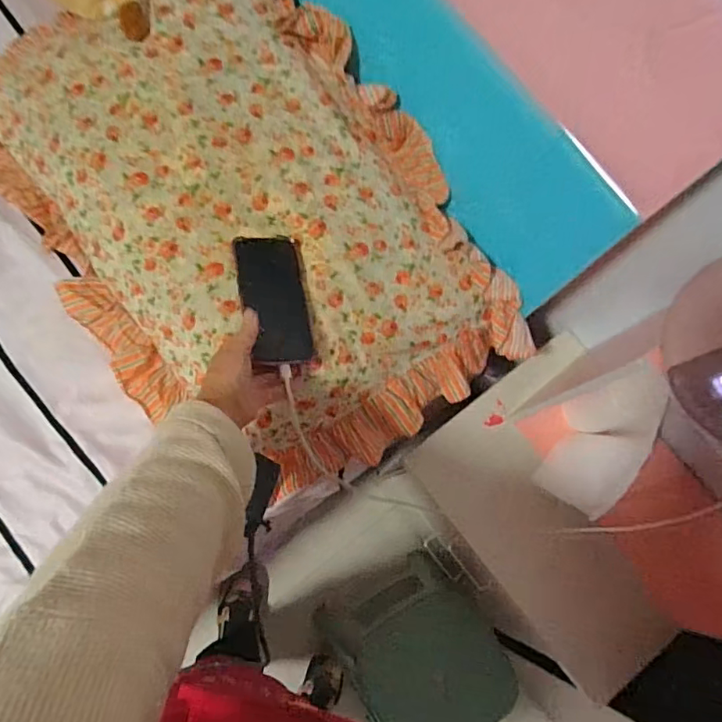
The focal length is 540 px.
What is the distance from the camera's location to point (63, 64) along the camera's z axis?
29.05 inches

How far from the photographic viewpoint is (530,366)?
3.003 feet

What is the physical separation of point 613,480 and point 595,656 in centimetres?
26.4

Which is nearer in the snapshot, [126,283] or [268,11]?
[126,283]

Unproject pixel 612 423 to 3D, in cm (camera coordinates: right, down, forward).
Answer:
(33.9, 9.3, 74.3)

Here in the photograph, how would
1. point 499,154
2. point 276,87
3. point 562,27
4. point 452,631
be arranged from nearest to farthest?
point 562,27
point 499,154
point 276,87
point 452,631

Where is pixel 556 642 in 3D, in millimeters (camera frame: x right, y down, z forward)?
(294, 428, 769)

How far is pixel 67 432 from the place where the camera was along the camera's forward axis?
0.685m

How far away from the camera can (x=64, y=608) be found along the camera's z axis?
0.751 ft

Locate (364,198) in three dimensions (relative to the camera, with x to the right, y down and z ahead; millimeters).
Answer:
(2, -194, 707)

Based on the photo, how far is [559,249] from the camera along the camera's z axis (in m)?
0.660

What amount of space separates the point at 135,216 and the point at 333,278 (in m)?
0.251

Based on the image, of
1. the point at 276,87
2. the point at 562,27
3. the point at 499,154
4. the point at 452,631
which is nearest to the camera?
the point at 562,27

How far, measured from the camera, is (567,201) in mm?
633

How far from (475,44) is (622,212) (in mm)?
240

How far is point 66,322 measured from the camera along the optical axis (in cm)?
71.2

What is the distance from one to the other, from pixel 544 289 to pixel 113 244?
53.8 centimetres

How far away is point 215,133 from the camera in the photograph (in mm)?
702

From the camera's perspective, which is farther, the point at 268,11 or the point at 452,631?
the point at 452,631

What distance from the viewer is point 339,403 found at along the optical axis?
68.3cm

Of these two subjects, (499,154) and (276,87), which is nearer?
(499,154)

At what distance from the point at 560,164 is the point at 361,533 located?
91.4cm

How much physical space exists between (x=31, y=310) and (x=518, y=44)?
655 mm
